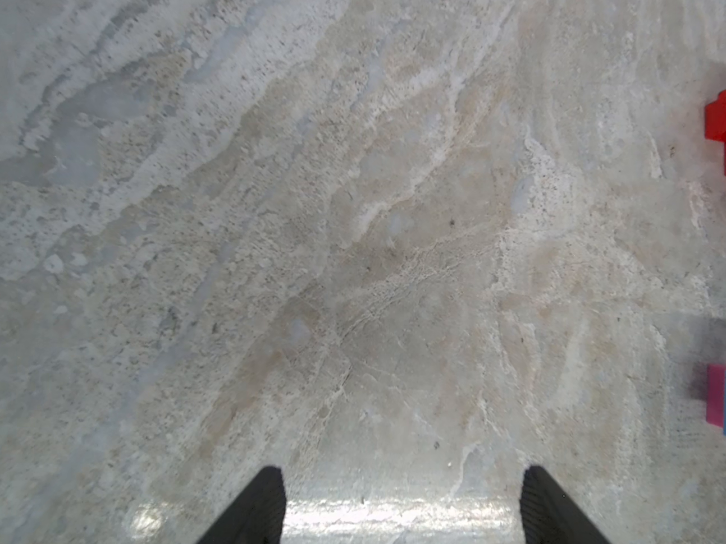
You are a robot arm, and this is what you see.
Prompt: Estimate the camera's range to point (56, 65). Report lengths in centimetres. A rough figure will do. Spell it out.
Response: fifteen centimetres

Prompt: the depth at point (197, 456) (centimetres)? A rough figure will do. Spell it out.
Response: fifteen centimetres

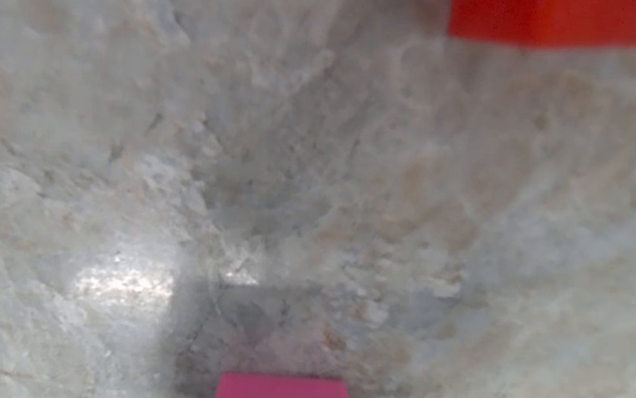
Prompt: Estimate the camera's range to point (53, 297). Report lengths in centimetres. A rough figure will do. Spell it out.
Response: ten centimetres

Prompt: the depth at point (522, 199) (centimetres)? A rough figure will do. Spell it out.
Response: nine centimetres

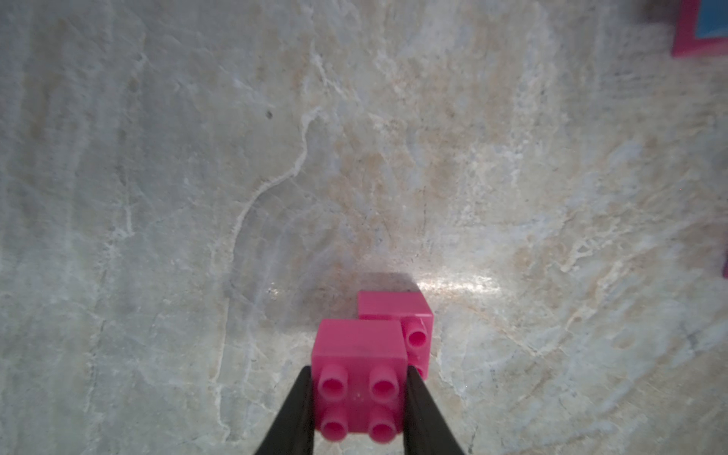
Prompt: Estimate the camera's range to point (511, 241). Report lengths in centimetres. A rough figure will do. Spell it out.
Response: twelve centimetres

Prompt: the depth at the squarish pink brick at pixel (360, 353) (centimetres)? A rough figure will do. Spell it out.
Response: eight centimetres

